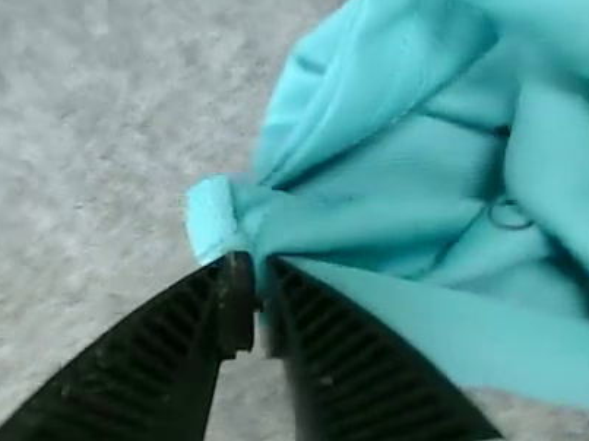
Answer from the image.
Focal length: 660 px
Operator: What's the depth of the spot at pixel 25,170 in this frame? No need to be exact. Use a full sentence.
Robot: The distance between the lens and the spot at pixel 25,170 is 16cm.
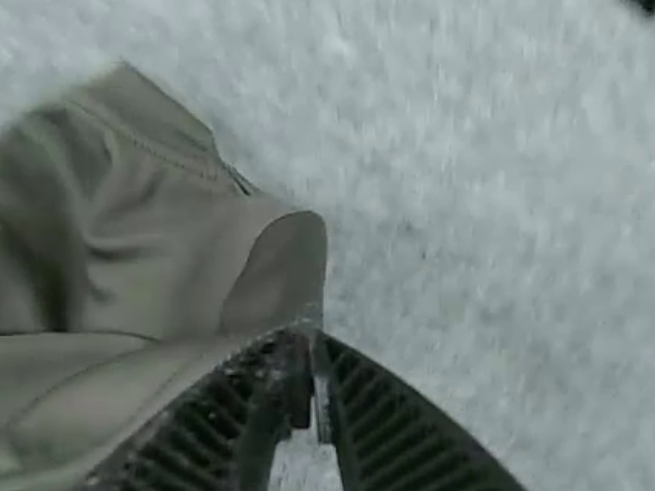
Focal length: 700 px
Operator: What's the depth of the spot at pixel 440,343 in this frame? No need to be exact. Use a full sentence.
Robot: The distance between the lens and the spot at pixel 440,343 is 32cm.
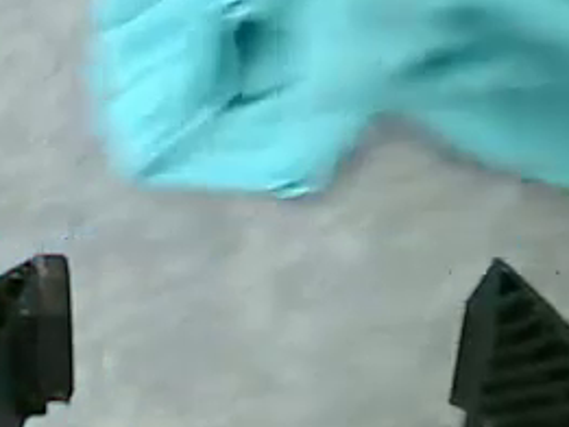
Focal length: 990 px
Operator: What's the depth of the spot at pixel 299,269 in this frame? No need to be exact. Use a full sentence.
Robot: The distance between the lens and the spot at pixel 299,269 is 29cm.
